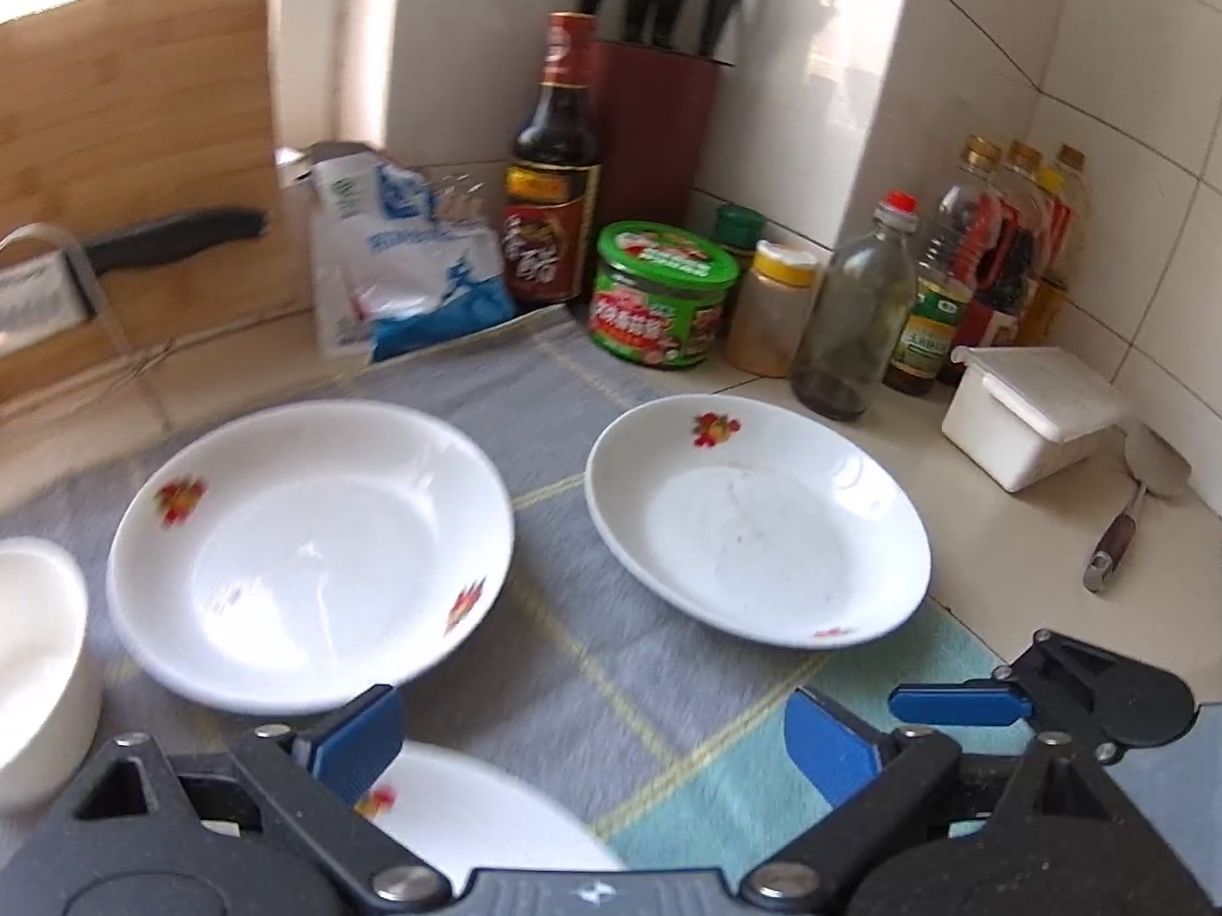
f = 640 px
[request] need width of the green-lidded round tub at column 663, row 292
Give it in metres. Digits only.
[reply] 0.099
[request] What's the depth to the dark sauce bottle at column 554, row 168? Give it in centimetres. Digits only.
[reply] 40.5
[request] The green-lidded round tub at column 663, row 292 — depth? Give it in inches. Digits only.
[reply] 16.6
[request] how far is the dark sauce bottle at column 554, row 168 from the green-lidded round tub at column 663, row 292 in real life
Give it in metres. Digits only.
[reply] 0.123
